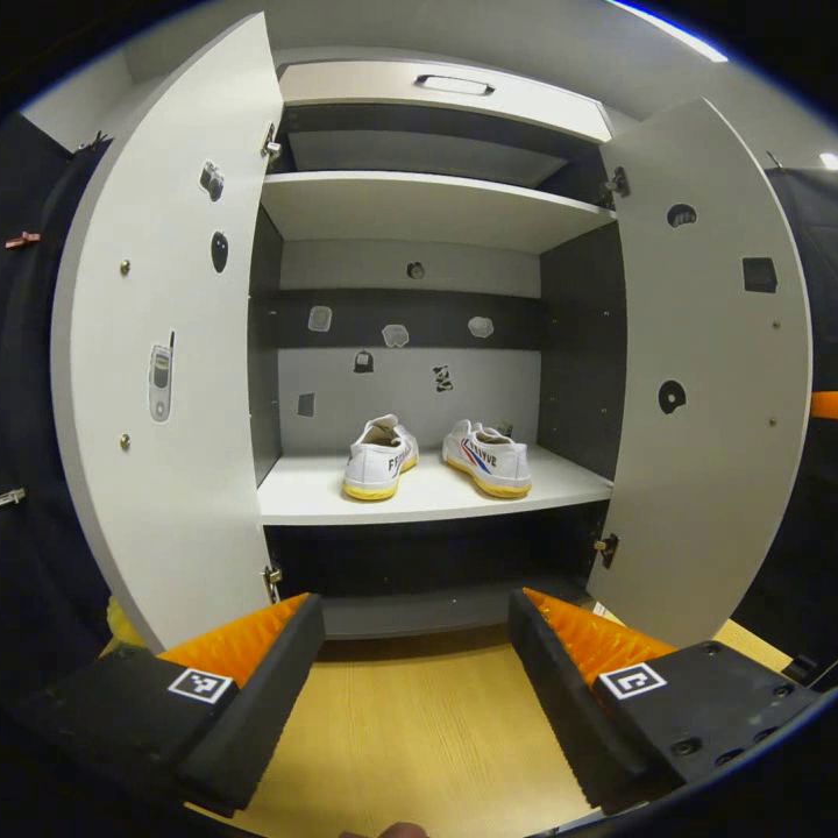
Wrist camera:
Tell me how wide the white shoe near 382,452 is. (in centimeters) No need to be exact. roughly 7 centimeters
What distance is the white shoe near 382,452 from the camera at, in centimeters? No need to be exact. roughly 44 centimeters
